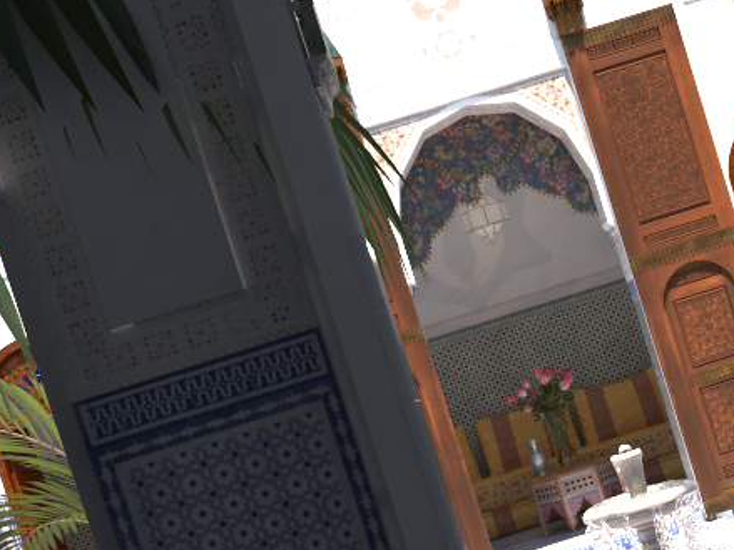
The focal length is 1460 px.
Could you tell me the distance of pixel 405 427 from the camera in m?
2.42

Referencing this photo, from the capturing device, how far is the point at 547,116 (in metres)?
7.38

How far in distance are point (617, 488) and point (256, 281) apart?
18.6 feet

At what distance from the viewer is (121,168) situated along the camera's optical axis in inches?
109

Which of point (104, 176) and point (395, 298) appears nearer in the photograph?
point (104, 176)

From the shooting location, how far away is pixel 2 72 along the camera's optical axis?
280cm

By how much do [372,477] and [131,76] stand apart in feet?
2.78

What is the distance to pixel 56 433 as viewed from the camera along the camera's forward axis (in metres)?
6.11

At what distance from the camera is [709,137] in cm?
726

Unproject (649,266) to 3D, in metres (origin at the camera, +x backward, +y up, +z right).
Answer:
(-7.23, 0.04, 1.40)

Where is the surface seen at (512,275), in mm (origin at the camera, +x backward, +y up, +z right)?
(-9641, -1, 955)

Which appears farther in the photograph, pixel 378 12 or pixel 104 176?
pixel 378 12

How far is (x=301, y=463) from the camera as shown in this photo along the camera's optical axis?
2.71m

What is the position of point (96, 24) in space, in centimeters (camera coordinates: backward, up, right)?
(-275, 44, -47)

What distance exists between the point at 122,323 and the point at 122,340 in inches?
1.2

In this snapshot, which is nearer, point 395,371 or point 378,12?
point 395,371

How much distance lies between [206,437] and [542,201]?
7.14m

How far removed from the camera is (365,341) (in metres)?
2.44

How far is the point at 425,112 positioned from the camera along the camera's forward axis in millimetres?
7421

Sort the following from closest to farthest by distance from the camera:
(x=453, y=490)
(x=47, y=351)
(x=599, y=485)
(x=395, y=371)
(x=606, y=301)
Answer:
(x=395, y=371)
(x=47, y=351)
(x=453, y=490)
(x=599, y=485)
(x=606, y=301)

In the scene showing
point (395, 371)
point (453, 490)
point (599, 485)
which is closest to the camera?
point (395, 371)

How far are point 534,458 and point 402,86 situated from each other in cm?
223

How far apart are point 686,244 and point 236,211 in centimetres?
482
